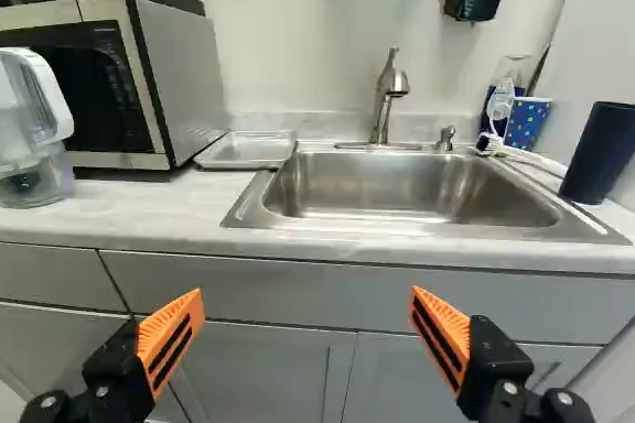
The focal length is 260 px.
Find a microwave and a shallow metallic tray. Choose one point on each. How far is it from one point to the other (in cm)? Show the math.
Microwave: pixel (179, 76), depth ~ 53.1 cm
Shallow metallic tray: pixel (249, 150), depth ~ 75.1 cm
Gap across the image ~ 12.9 cm
Depth gap = 75.1 - 53.1 = 22.0 cm
Total distance = sqrt(gap across the image**2 + depth gap**2) = sqrt(12.9**2 + 22.0**2) = 25.5 cm
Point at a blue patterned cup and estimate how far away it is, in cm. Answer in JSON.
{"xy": [527, 122], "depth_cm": 65.8}
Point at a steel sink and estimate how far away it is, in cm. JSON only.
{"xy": [416, 187], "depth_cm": 78.8}
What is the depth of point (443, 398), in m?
0.575
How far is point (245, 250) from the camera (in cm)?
40.4
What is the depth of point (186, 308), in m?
0.158
